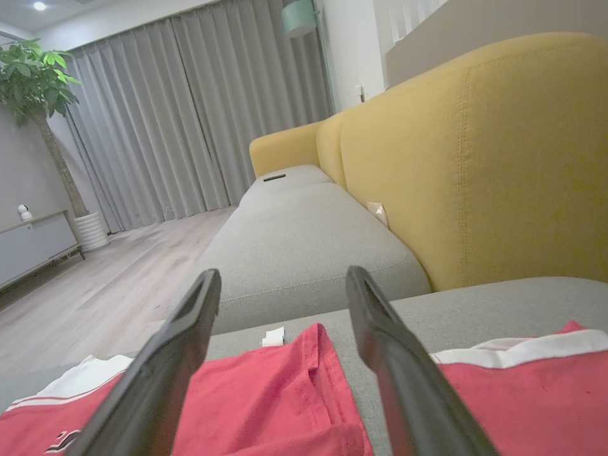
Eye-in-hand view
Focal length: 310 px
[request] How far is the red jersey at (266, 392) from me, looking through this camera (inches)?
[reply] 10.6 inches
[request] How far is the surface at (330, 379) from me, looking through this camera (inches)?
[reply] 11.4 inches
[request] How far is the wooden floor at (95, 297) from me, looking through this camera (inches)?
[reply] 68.6 inches
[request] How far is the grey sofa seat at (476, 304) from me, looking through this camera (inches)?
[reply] 15.4 inches
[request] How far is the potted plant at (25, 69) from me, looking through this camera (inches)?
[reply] 101.8 inches
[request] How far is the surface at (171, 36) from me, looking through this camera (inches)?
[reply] 134.0 inches
